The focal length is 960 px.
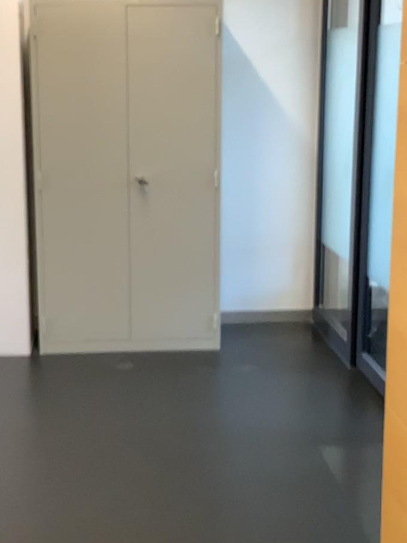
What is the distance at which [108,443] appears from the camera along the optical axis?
407cm

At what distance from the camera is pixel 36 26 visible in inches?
193

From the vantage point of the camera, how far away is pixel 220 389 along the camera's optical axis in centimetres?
478

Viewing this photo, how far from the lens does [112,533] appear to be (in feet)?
10.8

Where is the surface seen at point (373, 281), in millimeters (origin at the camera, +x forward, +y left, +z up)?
(4772, -827, -50)

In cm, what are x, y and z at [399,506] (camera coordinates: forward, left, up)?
(268, -53, -64)

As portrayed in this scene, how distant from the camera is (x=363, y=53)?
190 inches

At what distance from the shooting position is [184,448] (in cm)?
404

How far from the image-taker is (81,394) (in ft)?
15.3

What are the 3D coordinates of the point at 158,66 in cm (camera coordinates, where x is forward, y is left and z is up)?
(495, 24, 106)

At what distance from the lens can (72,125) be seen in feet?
16.2

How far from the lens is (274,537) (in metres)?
3.30
